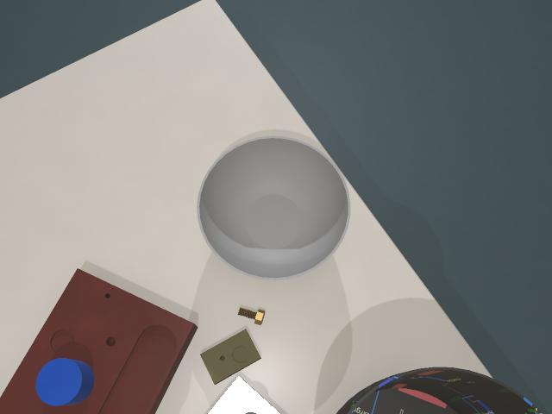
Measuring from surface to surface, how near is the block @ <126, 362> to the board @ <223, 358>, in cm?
About 2 centimeters

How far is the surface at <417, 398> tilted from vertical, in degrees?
About 90 degrees

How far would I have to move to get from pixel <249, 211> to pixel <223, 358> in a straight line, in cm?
About 18 centimeters

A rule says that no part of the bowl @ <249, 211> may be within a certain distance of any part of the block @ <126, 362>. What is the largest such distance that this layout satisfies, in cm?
About 8 centimeters

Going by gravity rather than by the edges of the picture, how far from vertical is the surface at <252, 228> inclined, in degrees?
About 90 degrees

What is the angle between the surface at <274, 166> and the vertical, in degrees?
About 41 degrees

